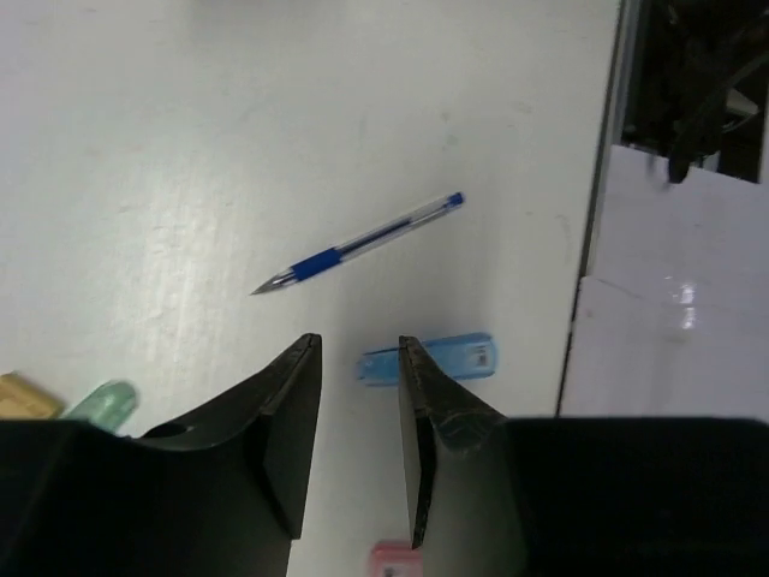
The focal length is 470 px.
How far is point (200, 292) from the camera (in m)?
0.266
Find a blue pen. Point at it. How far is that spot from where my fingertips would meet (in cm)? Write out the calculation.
Where the fingertips would meet: at (358, 346), depth: about 14.9 cm
Blue pen: at (332, 257), depth: about 28.0 cm
Ahead = object depth - fingertip depth = 28.0 - 14.9 = 13.1 cm
Right of the fingertips: about -2.0 cm
Down from the fingertips: about -3.8 cm
Total distance = sqrt(ahead^2 + right^2 + down^2) = sqrt(13.1^2 + (-2.0)^2 + (-3.8)^2) = 13.8 cm
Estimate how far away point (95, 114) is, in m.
0.254
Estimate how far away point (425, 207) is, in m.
0.291
